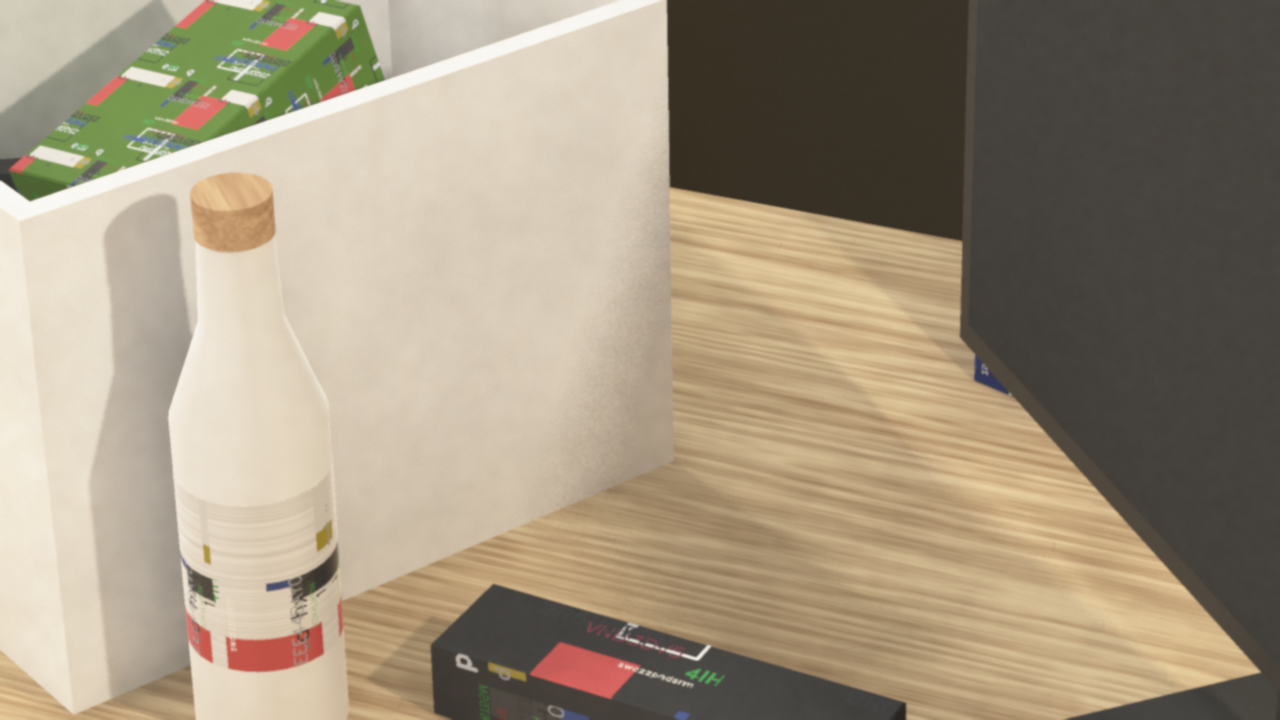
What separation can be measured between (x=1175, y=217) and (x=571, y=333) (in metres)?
0.312

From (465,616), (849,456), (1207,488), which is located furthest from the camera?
(849,456)

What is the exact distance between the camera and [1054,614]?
5.179 ft

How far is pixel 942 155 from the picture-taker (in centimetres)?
217.3

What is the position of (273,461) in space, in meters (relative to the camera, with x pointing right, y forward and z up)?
(-0.135, 1.438, -0.038)

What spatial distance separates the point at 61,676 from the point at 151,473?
0.300 ft

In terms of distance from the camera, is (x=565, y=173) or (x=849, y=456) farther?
(x=849, y=456)

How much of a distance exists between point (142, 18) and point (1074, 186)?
423 mm

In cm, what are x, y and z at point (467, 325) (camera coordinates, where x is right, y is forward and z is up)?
(-7.0, 157.9, 1.4)

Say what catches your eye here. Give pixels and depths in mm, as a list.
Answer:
- bottle (254, 481): 1440 mm

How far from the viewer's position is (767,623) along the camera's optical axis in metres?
1.576

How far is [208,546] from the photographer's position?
145.9cm

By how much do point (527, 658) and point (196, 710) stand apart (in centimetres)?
13.3

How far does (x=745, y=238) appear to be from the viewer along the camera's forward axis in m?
1.861

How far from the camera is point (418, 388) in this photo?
1.576 metres

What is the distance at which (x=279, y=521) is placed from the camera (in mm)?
1451

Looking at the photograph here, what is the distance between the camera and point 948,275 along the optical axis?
5.989 ft
